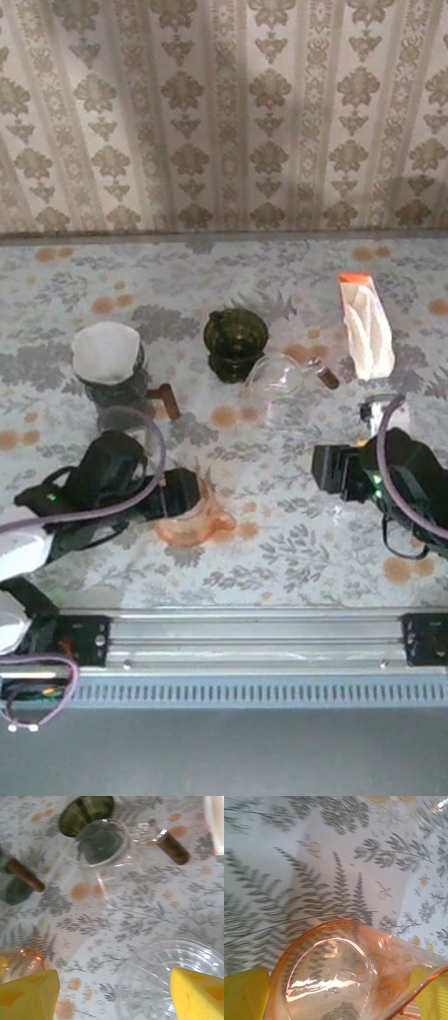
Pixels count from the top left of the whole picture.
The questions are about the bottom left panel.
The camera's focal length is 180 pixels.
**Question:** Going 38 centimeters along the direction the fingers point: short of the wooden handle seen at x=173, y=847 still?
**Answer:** no

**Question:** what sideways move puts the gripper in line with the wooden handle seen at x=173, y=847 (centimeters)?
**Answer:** Close to 8.1 centimeters to the right.

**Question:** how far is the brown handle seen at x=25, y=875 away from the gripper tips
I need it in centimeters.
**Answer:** 29.0 centimeters.

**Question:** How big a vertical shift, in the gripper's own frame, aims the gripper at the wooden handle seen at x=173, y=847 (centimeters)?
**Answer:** Looks like 4.3 centimeters up.

